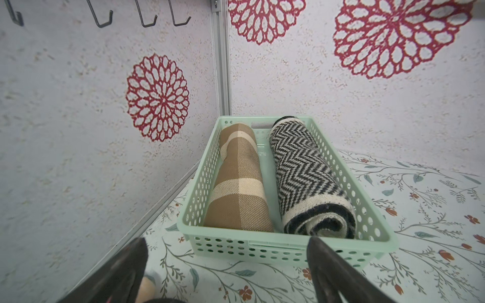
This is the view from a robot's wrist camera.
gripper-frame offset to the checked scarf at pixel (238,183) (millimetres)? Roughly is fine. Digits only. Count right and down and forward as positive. +10, +84, +162
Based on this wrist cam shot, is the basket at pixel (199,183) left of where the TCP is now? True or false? True.
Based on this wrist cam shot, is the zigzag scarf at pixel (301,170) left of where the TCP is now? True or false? False.
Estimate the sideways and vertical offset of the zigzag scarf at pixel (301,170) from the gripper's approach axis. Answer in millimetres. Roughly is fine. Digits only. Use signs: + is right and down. +112, +62
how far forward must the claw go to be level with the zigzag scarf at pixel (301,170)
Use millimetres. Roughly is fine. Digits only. 166
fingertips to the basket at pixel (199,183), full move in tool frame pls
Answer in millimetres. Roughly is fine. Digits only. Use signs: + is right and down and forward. -54, +89, +169
